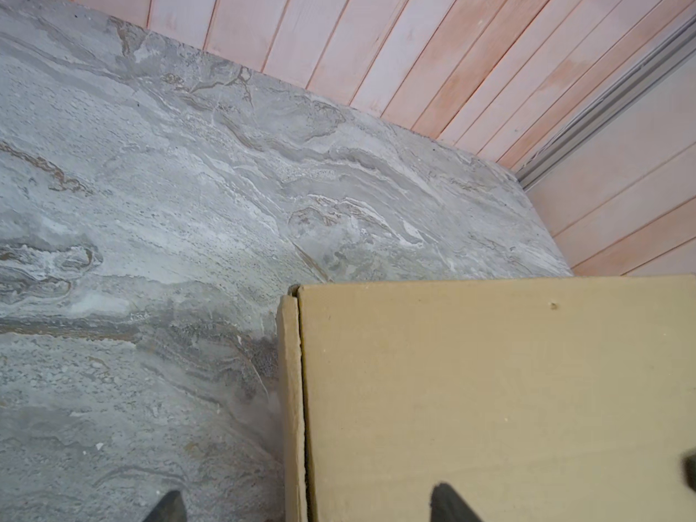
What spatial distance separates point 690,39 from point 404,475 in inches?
33.48

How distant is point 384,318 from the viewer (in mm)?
203

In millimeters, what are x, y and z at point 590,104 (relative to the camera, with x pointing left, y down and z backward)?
(-453, -272, -788)

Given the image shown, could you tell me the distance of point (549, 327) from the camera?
0.747 feet

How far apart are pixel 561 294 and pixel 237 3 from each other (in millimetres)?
435

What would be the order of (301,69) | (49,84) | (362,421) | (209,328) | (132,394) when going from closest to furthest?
1. (362,421)
2. (132,394)
3. (209,328)
4. (49,84)
5. (301,69)

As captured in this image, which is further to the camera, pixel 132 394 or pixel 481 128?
pixel 481 128

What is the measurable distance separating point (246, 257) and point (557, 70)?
2.121 ft

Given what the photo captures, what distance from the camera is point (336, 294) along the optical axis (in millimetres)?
200

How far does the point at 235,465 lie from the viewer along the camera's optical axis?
0.741 ft

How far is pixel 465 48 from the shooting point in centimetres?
59.8

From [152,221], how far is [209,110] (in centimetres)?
16.4

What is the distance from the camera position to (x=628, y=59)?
2.412 ft

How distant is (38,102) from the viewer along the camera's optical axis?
28.5 centimetres

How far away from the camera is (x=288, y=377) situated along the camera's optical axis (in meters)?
0.18

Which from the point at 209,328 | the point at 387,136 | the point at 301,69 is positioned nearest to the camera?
the point at 209,328

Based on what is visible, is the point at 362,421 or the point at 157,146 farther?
the point at 157,146

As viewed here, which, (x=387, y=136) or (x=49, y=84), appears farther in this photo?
(x=387, y=136)

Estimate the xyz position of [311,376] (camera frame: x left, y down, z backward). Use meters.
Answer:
(0.019, 0.053, -0.178)

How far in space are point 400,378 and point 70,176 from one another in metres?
0.28

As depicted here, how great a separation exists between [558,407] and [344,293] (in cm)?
13.0

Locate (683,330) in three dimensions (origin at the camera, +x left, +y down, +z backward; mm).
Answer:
(-218, 44, -268)

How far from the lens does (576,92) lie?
0.76 meters
